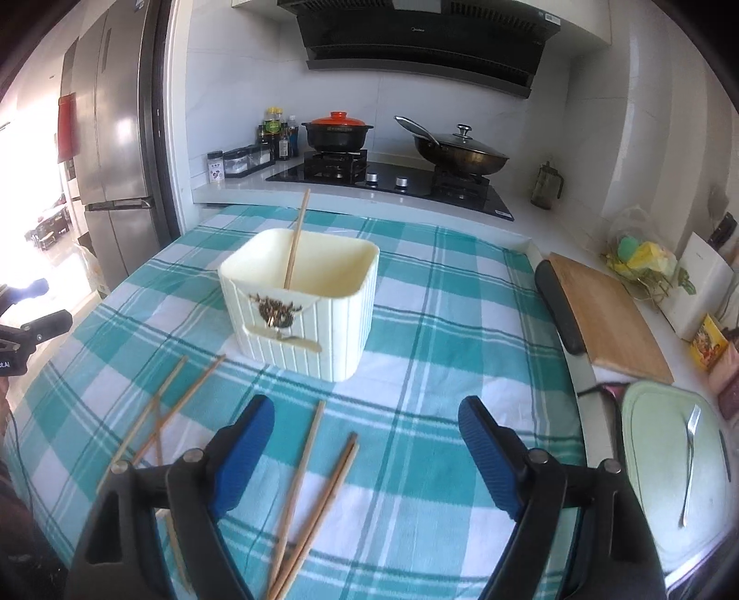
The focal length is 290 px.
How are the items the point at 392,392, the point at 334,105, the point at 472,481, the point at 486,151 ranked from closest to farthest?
the point at 472,481 < the point at 392,392 < the point at 486,151 < the point at 334,105

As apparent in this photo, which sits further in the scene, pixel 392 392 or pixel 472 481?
pixel 392 392

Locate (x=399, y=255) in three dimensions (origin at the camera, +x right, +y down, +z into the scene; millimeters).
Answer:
(69, -131, 565)

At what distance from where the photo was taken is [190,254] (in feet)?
1.748

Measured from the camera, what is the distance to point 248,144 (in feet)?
3.070

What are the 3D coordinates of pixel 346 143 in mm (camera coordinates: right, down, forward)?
(-63, -581, 806)

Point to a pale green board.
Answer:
(670, 466)

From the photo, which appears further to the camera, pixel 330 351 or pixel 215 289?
pixel 215 289

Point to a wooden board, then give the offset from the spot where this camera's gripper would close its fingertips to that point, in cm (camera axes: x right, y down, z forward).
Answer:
(605, 319), offset (39.1, -3.7, 21.0)

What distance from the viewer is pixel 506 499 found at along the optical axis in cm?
6.3

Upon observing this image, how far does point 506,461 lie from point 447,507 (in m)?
0.209

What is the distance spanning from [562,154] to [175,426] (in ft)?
4.415

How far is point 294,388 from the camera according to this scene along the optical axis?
316 millimetres

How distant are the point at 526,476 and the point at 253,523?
9.62 inches

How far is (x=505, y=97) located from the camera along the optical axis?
76.3cm

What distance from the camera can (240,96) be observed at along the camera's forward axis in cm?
75.9

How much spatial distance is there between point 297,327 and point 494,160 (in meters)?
0.771

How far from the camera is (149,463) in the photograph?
0.213 metres

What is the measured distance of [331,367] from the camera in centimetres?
30.8
